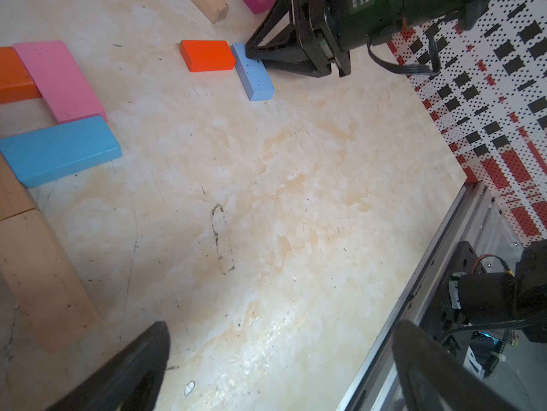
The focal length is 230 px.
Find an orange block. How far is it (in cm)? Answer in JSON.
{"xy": [207, 54], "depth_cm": 23.6}
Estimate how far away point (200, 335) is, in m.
0.172
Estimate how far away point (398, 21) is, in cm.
18.7
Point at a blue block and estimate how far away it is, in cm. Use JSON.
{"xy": [45, 154], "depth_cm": 14.9}
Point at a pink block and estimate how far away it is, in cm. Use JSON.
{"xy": [57, 76], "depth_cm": 16.4}
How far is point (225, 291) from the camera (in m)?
0.190
